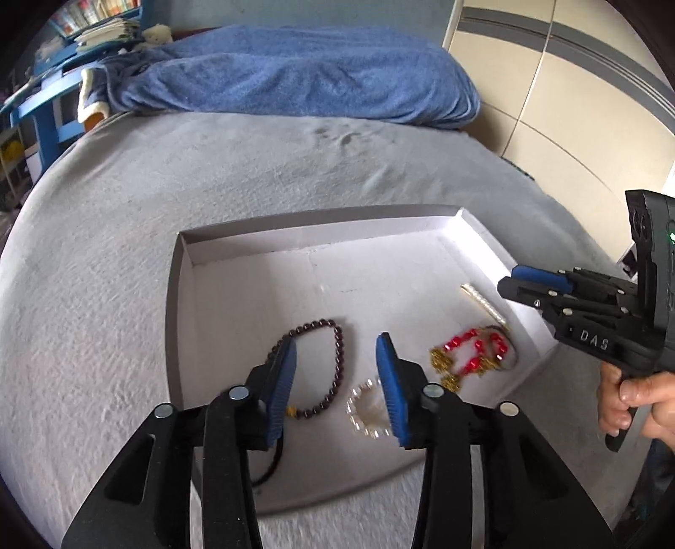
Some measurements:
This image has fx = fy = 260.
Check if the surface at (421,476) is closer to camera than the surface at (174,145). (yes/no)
Yes.
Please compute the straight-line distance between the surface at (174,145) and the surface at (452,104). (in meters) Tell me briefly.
The distance from the surface at (174,145) to the surface at (452,104) is 0.845 m.
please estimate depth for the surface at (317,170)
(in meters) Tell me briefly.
The estimated depth of the surface at (317,170) from the camera is 0.348 m.
